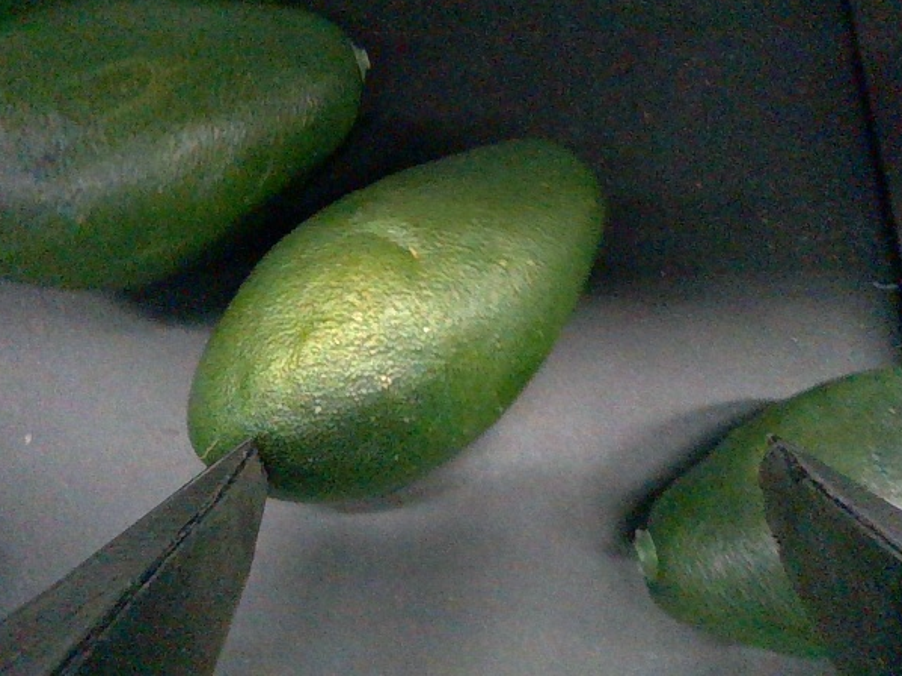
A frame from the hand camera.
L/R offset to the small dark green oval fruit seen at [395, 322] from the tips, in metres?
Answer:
Estimate: 0.017 metres to the left.
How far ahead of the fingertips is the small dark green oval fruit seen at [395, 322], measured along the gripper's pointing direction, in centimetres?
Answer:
Close to 0.9 centimetres.
